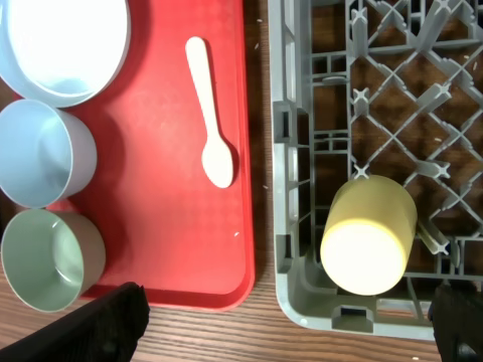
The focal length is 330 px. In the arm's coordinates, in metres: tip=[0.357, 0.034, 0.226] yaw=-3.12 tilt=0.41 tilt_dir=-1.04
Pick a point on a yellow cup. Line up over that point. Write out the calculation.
Yellow cup: pixel (368, 234)
Where the gripper would land: (329, 215)
Gap right in the picture ≈ 0.028 m
Gap up in the picture ≈ -0.009 m
Picture right, in the arm's axes = (cos(yaw), sin(yaw)) = (cos(-3.12), sin(-3.12)) = (-1.000, -0.022)
Picture up, in the arm's axes = (-sin(yaw), cos(yaw)) = (0.022, -1.000)
Move = gap right · picture right + gap up · picture up = 0.028 · (-1.000, -0.022) + (-0.009) · (0.022, -1.000) = (-0.028, 0.008) m
New position = tip + move = (0.357, 0.034) + (-0.028, 0.008) = (0.329, 0.042) m
Distance to move = √((-0.028)² + 0.008²) = 0.029 m
Lined up before the move (within 0.02 m)? 0.029 ≥ 0.02, so no
